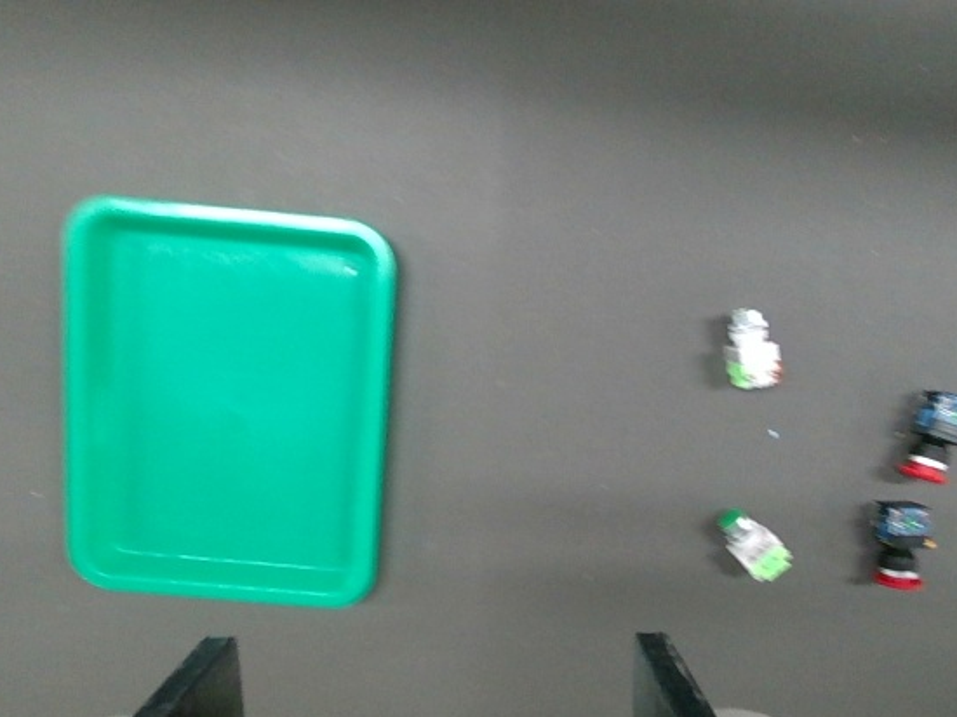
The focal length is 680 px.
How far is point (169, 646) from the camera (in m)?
0.627
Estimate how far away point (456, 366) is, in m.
0.588
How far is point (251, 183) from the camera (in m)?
0.559
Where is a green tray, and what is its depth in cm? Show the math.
Pixel: (225, 399)
Edge pixels: (207, 597), (234, 210)
Apparent size = sqrt((234 - 207)**2 + (597 - 210)**2) = 388 px
Actual size ~ 33.5 cm
Depth = focal length * actual size / apparent size = 680 * 33.5 / 388 = 58.7 cm
